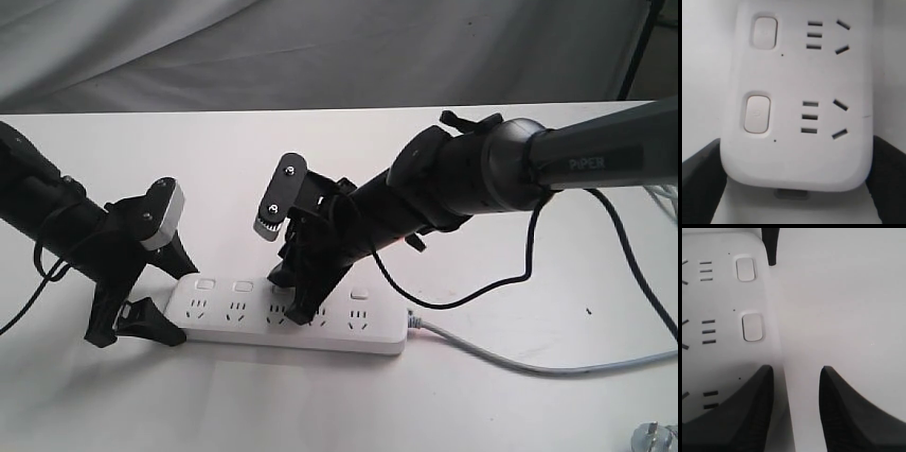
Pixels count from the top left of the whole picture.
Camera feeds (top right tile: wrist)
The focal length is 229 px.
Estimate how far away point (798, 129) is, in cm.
10.0
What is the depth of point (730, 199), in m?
0.13
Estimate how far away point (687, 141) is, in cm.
13.8
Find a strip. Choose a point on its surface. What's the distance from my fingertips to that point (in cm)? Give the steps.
Where the fingertips would meet: at (796, 162), depth ≈ 12.0 cm
Strip: at (799, 159), depth ≈ 9.8 cm
Ahead = object depth - fingertip depth = 9.8 - 12.0 = -2.2 cm
Right of the fingertips ≈ 0.1 cm
Down from the fingertips ≈ -0.7 cm
Distance = √(ahead² + right² + down²) = √((-2.2)² + 0.1² + (-0.7)²) = 2.3 cm
